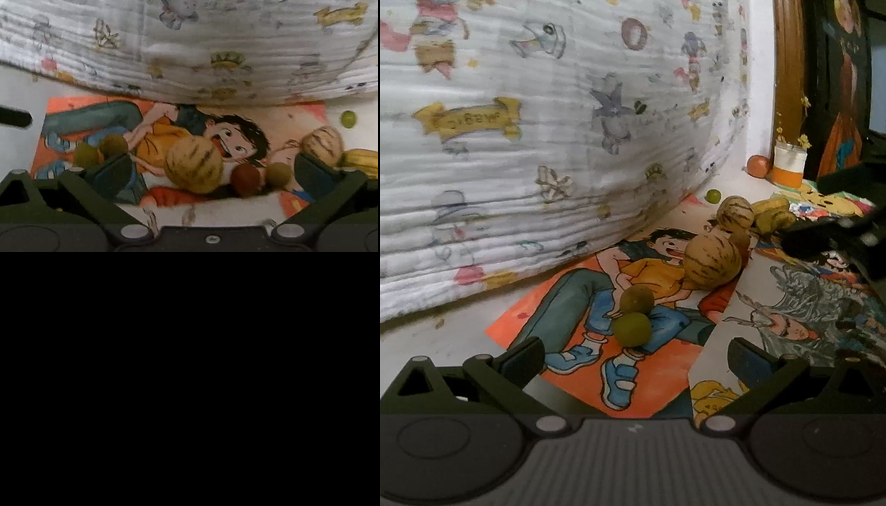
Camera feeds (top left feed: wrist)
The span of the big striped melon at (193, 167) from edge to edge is 53 millimetres.
